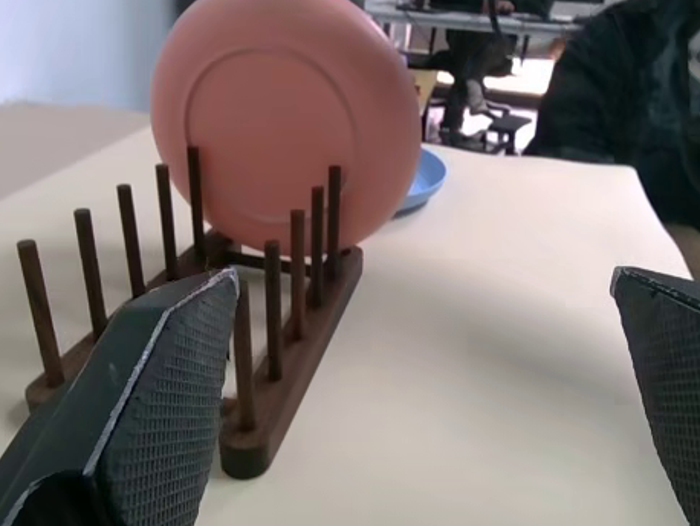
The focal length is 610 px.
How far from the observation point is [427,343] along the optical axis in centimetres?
37.7

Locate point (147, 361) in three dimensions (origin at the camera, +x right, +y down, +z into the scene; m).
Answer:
(-0.023, 0.011, 0.070)

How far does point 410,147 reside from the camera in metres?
0.386

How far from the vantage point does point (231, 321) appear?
4.13 inches

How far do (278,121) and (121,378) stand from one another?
1.101 feet

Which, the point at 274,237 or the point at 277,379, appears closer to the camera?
the point at 277,379

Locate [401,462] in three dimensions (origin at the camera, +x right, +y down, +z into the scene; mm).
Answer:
(24, 94, 290)

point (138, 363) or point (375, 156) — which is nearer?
point (138, 363)

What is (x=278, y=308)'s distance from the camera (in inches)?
12.12

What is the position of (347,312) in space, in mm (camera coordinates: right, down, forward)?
(-1, 33, 406)

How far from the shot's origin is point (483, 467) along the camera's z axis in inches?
11.33

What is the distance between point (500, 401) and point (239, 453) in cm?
14.3

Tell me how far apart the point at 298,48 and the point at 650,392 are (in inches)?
12.44

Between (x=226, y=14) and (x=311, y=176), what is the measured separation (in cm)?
11.2

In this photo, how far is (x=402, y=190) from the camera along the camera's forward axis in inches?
15.82

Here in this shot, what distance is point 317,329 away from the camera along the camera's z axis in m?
0.358

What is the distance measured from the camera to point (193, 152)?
0.401 metres

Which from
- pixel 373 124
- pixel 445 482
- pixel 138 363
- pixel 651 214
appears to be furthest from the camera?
pixel 651 214

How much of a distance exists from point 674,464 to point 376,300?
1.111 ft

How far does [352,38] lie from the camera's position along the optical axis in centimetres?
35.1

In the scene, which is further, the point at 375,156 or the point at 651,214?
the point at 651,214

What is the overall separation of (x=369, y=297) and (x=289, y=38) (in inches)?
7.03

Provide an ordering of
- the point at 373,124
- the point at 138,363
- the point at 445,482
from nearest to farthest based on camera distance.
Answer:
the point at 138,363 < the point at 445,482 < the point at 373,124
